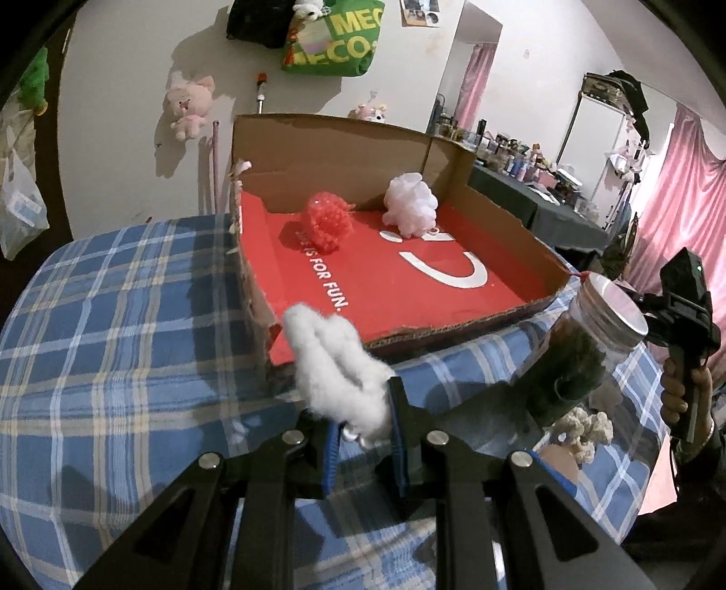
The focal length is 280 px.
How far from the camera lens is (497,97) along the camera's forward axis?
1.085 meters

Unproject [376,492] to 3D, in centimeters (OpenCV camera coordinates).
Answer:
(0.8, 10.2, 13.7)

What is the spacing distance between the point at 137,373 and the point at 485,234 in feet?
1.502

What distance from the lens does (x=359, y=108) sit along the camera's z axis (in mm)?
946

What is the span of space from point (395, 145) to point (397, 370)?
318 mm

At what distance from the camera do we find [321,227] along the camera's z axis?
28.1 cm

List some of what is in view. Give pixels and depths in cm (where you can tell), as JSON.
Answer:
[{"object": "cardboard box", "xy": [336, 150], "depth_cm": 31.7}, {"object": "white mesh puff", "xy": [410, 204]}, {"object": "white fluffy plush", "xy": [336, 363], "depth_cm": 10.3}, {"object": "red mesh puff", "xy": [327, 220]}, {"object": "blue plaid cloth", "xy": [113, 317]}, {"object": "clear jar", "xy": [576, 349]}]

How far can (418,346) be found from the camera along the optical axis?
0.200 meters

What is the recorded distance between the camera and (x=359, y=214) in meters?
0.392

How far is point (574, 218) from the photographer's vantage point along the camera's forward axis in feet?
3.413

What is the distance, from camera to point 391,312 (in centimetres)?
24.8

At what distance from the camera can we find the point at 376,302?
0.255m

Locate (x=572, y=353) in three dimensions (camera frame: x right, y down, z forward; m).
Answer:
(0.128, 0.024, 0.134)

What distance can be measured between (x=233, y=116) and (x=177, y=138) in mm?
244

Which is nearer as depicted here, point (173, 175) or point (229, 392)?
point (229, 392)

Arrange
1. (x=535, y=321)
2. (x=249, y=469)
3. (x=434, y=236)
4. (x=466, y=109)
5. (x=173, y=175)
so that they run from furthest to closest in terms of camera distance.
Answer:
(x=466, y=109), (x=173, y=175), (x=434, y=236), (x=535, y=321), (x=249, y=469)

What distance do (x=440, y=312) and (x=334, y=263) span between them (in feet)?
0.391

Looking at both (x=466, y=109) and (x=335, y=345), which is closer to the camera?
(x=335, y=345)
